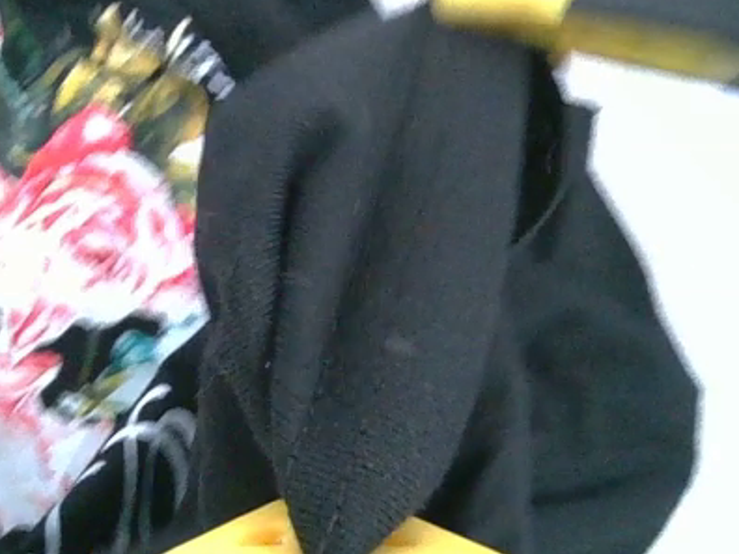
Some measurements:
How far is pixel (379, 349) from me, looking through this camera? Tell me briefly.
About 0.092 m.
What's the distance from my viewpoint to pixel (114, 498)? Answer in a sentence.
I'd estimate 0.221 m.
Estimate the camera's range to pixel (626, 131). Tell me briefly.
Looks like 0.412 m.
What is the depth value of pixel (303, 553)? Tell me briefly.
Somewhere near 0.074 m.
